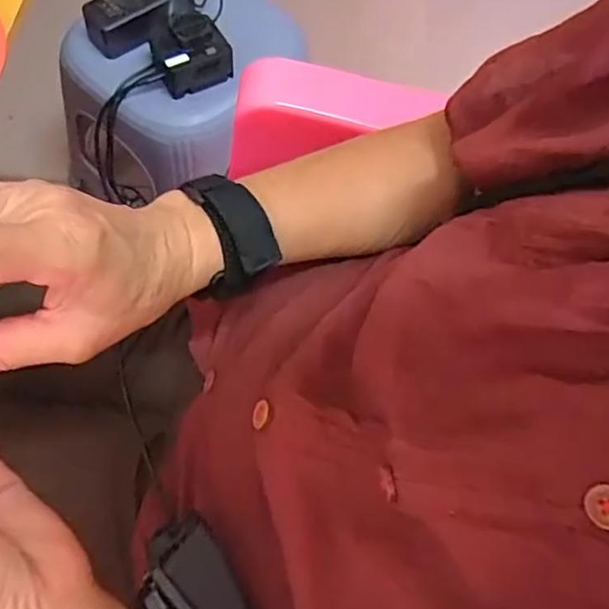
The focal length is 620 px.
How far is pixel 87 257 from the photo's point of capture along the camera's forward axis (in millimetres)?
229

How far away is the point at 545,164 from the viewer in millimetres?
253

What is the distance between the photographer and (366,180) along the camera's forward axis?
1.125ft

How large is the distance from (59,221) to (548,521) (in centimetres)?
19.4

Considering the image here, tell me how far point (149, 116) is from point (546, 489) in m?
0.56

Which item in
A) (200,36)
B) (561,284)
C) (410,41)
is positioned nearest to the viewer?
(561,284)

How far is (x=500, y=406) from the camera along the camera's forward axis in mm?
245

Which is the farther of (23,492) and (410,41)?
(410,41)

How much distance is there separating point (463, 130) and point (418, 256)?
8.5cm

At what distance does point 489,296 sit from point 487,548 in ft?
0.27

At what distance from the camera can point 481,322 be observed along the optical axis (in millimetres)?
245

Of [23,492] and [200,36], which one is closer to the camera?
[23,492]

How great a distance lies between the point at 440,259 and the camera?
0.902ft

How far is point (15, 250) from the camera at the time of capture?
207 mm

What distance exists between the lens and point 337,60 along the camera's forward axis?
1479mm

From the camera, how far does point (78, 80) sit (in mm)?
681

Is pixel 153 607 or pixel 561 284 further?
pixel 153 607

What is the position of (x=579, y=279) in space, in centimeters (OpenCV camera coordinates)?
(9.1, -1.1, 22.3)

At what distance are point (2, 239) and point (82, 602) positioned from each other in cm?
14.7

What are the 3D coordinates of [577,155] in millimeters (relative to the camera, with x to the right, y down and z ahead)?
(102, -58, 241)

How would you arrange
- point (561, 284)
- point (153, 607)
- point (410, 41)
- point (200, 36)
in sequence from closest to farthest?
point (561, 284) → point (153, 607) → point (200, 36) → point (410, 41)

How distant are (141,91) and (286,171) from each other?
0.40 metres

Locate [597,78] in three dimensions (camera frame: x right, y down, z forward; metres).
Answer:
(0.111, -0.088, 0.240)
